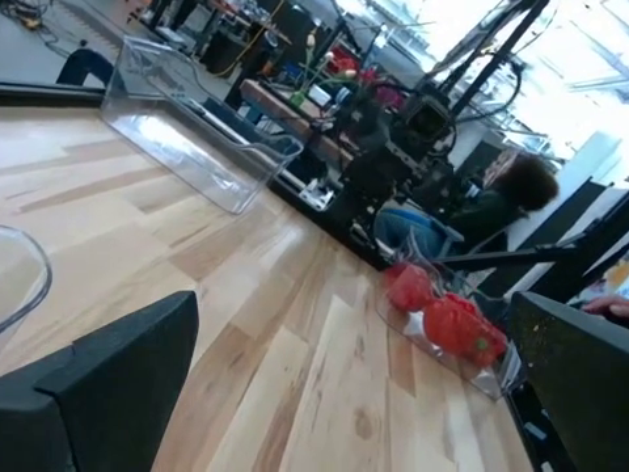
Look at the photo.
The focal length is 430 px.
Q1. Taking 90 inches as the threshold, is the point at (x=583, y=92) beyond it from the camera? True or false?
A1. true

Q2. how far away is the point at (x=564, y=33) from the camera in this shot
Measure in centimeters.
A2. 446.1

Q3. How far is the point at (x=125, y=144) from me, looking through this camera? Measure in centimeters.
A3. 54.2

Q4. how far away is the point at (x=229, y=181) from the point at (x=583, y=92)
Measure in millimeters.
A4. 5231

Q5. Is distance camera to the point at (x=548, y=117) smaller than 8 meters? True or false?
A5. true

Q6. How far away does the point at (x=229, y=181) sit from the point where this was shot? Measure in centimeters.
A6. 65.1

